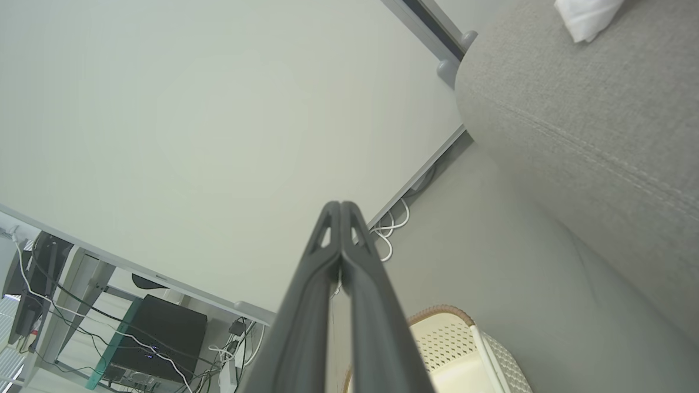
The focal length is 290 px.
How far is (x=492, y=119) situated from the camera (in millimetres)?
324

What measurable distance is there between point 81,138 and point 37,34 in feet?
0.736

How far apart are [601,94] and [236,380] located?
1.516 meters

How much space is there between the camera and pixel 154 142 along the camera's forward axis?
0.675 metres

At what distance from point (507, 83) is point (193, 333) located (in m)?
2.447

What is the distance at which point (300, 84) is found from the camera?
659 millimetres

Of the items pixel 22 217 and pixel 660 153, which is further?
pixel 22 217

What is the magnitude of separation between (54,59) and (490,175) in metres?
1.007

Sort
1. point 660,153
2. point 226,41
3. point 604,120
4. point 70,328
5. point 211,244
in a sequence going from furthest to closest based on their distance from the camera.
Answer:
point 70,328 > point 211,244 > point 226,41 > point 604,120 > point 660,153

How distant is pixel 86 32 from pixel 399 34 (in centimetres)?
65.1

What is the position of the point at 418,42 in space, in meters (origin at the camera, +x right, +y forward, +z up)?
(0.155, 0.650, 0.351)

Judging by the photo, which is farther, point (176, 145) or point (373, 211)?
point (373, 211)

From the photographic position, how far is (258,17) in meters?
0.581

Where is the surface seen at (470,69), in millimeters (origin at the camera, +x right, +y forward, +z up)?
(158, 376, 167)

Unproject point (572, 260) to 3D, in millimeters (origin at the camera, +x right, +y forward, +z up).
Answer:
(374, 481, -108)

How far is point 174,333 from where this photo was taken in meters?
1.932

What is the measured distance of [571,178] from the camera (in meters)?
0.227

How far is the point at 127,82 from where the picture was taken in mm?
601

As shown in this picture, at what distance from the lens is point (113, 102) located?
61.7 centimetres

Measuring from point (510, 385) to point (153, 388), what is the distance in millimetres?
2023

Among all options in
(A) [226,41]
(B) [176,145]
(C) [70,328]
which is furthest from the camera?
(C) [70,328]

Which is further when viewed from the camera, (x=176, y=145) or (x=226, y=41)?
(x=176, y=145)

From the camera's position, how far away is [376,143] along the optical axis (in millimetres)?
760
